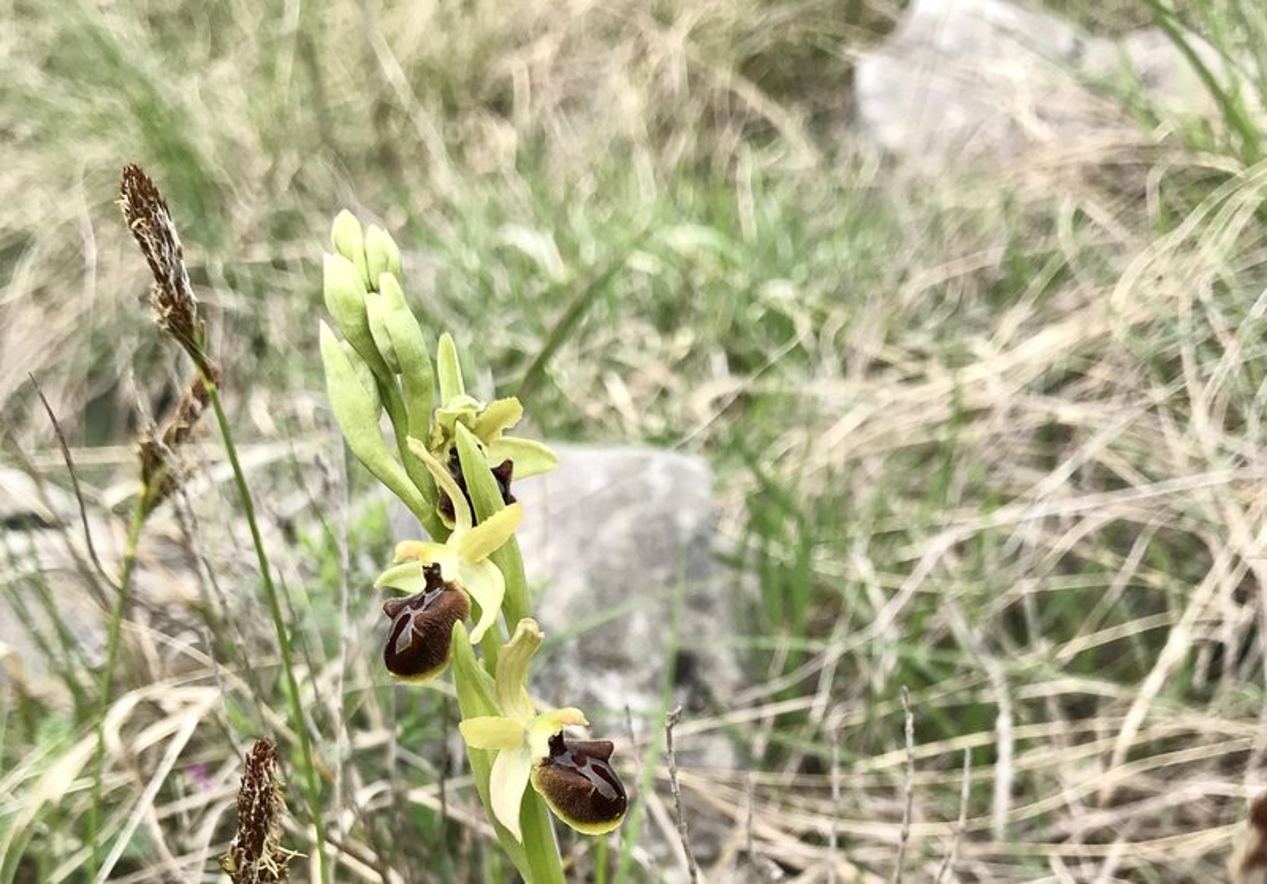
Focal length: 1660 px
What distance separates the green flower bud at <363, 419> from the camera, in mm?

181

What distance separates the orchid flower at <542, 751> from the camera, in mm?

180

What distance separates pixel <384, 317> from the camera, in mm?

179

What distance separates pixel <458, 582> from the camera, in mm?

178

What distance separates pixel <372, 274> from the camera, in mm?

184

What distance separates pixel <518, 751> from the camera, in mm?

183

